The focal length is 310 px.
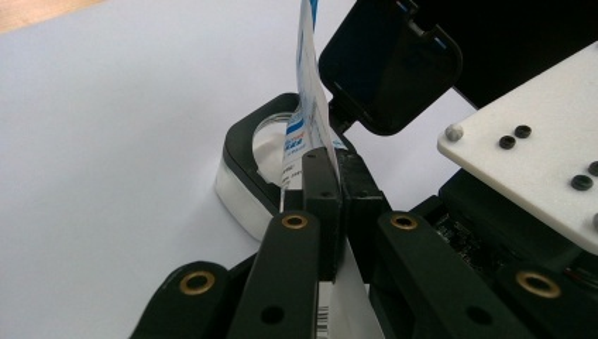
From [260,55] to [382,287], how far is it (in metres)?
0.298

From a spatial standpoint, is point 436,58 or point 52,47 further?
point 52,47

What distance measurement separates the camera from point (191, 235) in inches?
9.06

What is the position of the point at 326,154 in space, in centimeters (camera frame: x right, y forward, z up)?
(1.1, 11.9, 0.6)

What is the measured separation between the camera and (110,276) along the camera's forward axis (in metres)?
0.203

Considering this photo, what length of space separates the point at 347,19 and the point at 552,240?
0.503 feet

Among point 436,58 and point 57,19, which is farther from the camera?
point 57,19

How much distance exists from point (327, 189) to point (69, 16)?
31.7 cm

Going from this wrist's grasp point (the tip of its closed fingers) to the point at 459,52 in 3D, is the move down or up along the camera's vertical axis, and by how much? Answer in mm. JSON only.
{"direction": "up", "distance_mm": 63}

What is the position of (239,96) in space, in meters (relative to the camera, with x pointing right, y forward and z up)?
(-0.058, 0.295, 0.070)

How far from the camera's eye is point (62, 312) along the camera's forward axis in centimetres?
18.7

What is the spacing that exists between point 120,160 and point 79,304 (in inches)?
4.02

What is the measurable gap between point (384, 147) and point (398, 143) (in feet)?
0.070

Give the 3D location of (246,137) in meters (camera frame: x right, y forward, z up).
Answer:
(-0.032, 0.186, 0.019)

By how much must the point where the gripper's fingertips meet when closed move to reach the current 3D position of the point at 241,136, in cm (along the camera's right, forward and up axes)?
(-4.5, 7.4, 2.2)

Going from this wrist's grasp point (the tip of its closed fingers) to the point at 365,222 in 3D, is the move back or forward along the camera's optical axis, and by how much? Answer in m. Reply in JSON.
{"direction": "back", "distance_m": 0.024}

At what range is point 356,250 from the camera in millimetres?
88

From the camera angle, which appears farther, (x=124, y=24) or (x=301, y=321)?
(x=124, y=24)

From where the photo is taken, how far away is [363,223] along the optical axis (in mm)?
87

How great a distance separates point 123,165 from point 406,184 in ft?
0.861

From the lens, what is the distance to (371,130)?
211 mm

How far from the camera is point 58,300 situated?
7.44 inches

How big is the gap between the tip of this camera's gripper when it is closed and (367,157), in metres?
0.213

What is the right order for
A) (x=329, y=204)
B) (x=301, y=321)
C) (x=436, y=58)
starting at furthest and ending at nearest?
(x=436, y=58), (x=329, y=204), (x=301, y=321)

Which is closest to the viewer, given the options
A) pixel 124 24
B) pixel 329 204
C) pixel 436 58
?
pixel 329 204

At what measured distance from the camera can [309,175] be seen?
9.6 centimetres

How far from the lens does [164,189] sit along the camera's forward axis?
23.7cm
